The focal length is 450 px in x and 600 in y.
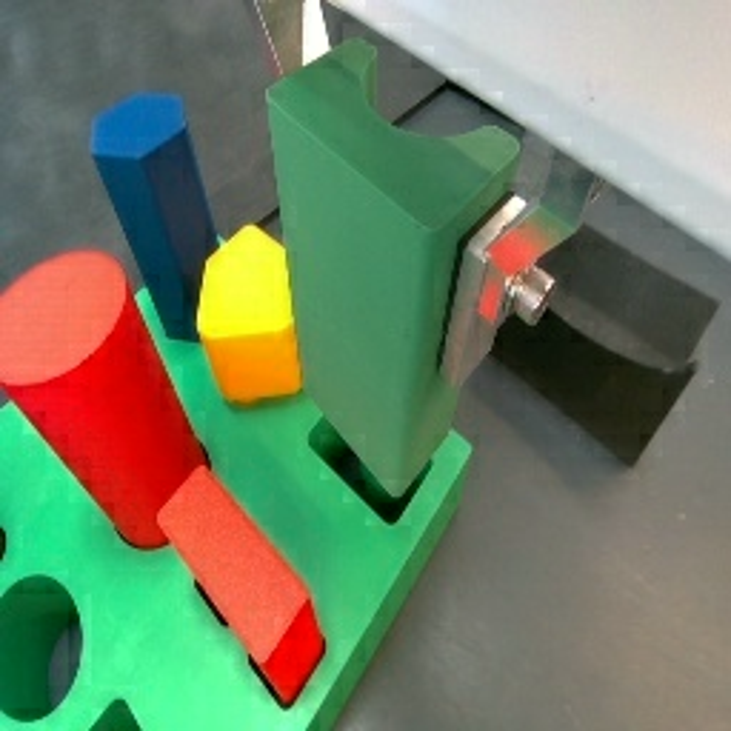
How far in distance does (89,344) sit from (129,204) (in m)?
0.10

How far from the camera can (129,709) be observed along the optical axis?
20.3 centimetres

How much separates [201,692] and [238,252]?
0.535ft

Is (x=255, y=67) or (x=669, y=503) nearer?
(x=669, y=503)

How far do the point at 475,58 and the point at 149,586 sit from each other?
217mm

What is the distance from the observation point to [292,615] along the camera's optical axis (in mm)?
155

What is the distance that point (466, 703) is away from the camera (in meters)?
0.23

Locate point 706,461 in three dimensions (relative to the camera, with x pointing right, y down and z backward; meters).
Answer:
(0.227, 0.045, -0.287)

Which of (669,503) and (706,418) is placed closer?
(669,503)

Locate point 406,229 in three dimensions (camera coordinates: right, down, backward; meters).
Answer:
(0.011, -0.024, -0.101)

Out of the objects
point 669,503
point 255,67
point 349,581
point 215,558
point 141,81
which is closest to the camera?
point 215,558

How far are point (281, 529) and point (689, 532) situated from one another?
0.24 metres

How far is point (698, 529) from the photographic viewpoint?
0.27 metres

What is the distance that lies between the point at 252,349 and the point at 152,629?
0.11 meters

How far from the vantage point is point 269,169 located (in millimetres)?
417

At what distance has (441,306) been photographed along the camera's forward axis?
0.12 meters

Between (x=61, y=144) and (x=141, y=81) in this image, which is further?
(x=141, y=81)

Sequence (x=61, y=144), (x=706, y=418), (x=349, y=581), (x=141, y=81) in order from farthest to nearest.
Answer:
(x=141, y=81) > (x=61, y=144) > (x=706, y=418) > (x=349, y=581)

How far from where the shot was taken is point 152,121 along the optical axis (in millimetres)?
223

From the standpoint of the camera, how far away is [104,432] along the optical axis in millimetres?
167

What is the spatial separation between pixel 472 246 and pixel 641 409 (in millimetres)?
216

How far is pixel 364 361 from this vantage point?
0.14m

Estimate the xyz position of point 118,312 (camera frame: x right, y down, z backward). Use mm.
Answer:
(-86, -15, -160)
